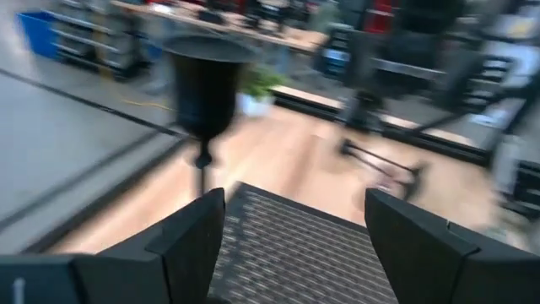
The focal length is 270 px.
[INFO] point x=157, y=128 depth (from camera) (centimeters): 222.4
[INFO] farthest of point x=272, y=202 and point x=292, y=122: point x=292, y=122
[INFO] which farther point x=361, y=50 or point x=21, y=72: point x=21, y=72
[INFO] point x=189, y=179 observed depth (centimeters): 53.8
[INFO] point x=203, y=198 camera depth (centimeters): 9.3
[INFO] distance point x=292, y=122 to point x=189, y=179 (centimeters): 37.1
